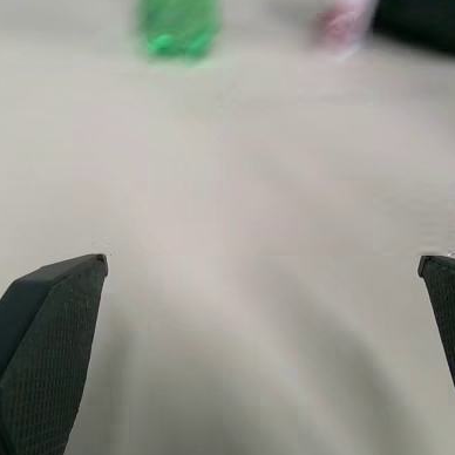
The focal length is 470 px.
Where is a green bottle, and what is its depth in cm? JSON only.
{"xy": [182, 4], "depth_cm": 32.6}
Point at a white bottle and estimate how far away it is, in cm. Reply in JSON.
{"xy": [354, 4], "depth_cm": 37.8}
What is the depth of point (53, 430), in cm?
7.1
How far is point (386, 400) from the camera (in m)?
0.137
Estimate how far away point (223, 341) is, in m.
0.150
